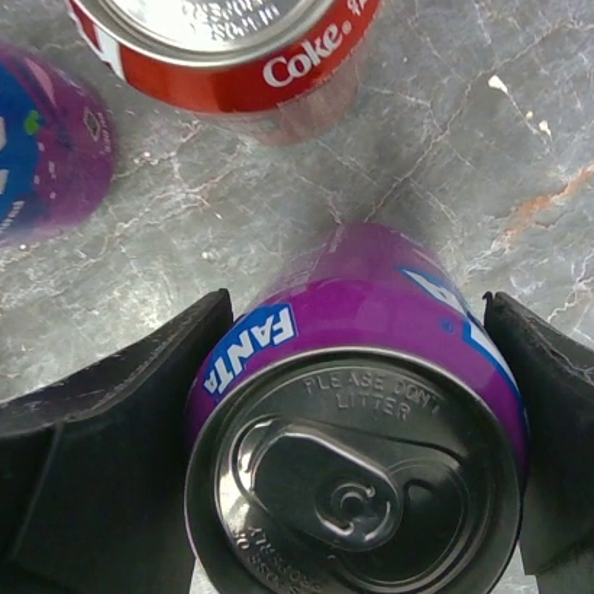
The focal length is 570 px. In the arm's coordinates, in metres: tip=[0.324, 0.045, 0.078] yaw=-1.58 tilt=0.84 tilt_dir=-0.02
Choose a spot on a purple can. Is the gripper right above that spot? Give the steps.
Purple can: at (357, 419)
Where the gripper would land: (358, 312)
Offset right in the picture ~ -0.001 m
Offset up in the picture ~ -0.006 m
Picture right, in the arm's axes = (cos(yaw), sin(yaw)) = (cos(-1.58), sin(-1.58)) = (-0.009, -1.000)
Picture up, in the arm's axes = (-sin(yaw), cos(yaw)) = (1.000, -0.009)
Move = offset right * picture right + offset up * picture up = -0.001 * (-0.009, -1.000) + (-0.006) * (1.000, -0.009) = (-0.006, 0.001) m
New position = tip + move = (0.324, 0.045) + (-0.006, 0.001) = (0.318, 0.046) m
Length of the move = sqrt((-0.006)**2 + 0.001**2) = 0.006 m
Lined up (within 0.02 m)? 0.006 < 0.02, so yes
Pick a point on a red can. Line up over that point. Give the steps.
Red can: at (231, 7)
Where the gripper would land: (358, 312)
Offset right in the picture ~ -0.023 m
Offset up in the picture ~ 0.060 m
Picture right, in the arm's axes = (cos(yaw), sin(yaw)) = (cos(-1.58), sin(-1.58)) = (-0.009, -1.000)
Picture up, in the arm's axes = (-sin(yaw), cos(yaw)) = (1.000, -0.009)
Move = offset right * picture right + offset up * picture up = -0.023 * (-0.009, -1.000) + 0.060 * (1.000, -0.009) = (0.060, 0.022) m
New position = tip + move = (0.324, 0.045) + (0.060, 0.022) = (0.384, 0.067) m
Length of the move = sqrt(0.060**2 + 0.022**2) = 0.064 m
Lined up to begin with (within 0.02 m)? 0.064 >= 0.02, so no
